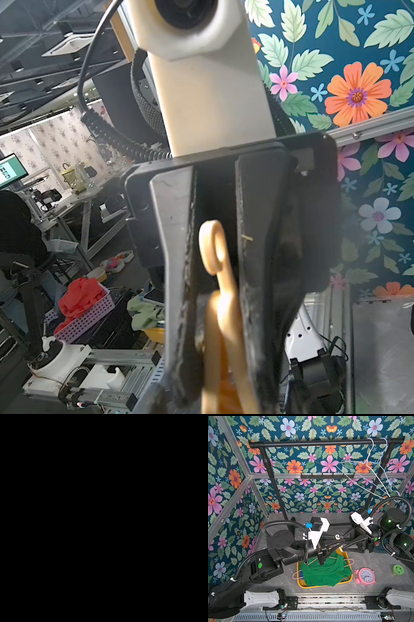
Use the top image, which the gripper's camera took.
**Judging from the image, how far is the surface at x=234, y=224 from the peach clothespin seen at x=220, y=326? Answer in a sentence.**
My estimate is 4.4 cm.

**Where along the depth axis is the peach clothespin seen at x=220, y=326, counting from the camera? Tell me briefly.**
Roughly 8.6 cm.

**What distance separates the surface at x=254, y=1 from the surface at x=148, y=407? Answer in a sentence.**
It's about 68.2 cm.

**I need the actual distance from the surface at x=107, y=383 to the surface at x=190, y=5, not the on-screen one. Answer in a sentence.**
It comes to 93.8 cm.

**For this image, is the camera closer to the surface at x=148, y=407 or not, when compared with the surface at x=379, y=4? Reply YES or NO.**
YES

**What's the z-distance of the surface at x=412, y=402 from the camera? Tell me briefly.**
51.4 cm from the camera.

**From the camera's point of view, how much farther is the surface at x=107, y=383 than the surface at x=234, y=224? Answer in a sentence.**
The surface at x=107, y=383 is farther by 72.1 cm.

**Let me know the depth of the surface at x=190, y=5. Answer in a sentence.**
The surface at x=190, y=5 sits about 11.7 cm away.

